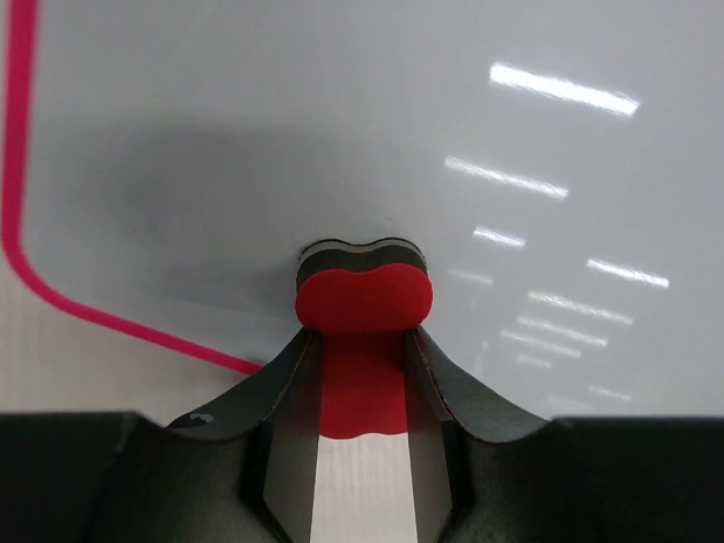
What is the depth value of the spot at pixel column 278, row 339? 17.5 cm
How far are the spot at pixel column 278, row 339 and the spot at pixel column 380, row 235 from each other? 5.8 cm
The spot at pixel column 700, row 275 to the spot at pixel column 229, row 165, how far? 16.6 cm
